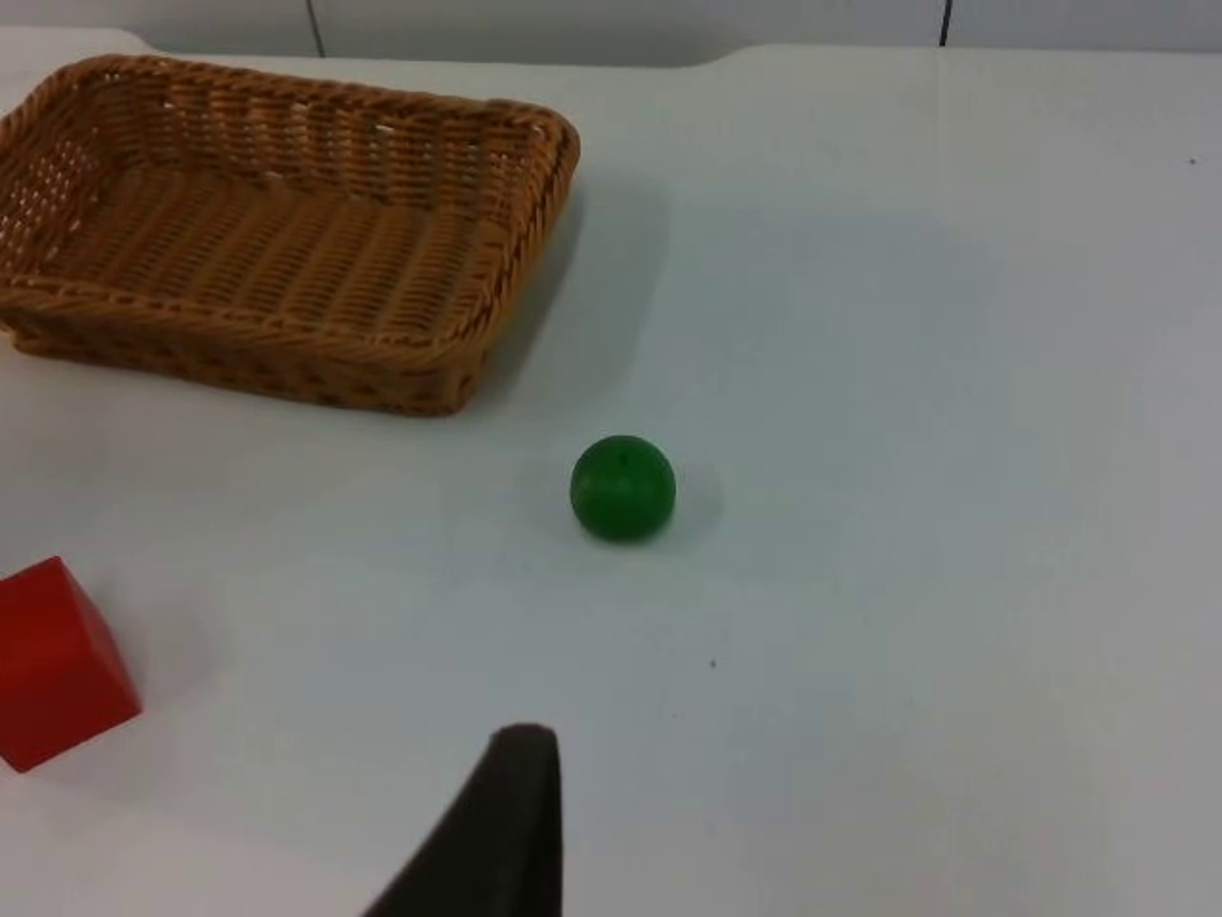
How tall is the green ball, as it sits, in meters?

0.037 meters

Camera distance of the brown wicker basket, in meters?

0.599 meters

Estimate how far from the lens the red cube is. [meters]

0.401 meters

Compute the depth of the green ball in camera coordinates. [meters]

0.455 meters

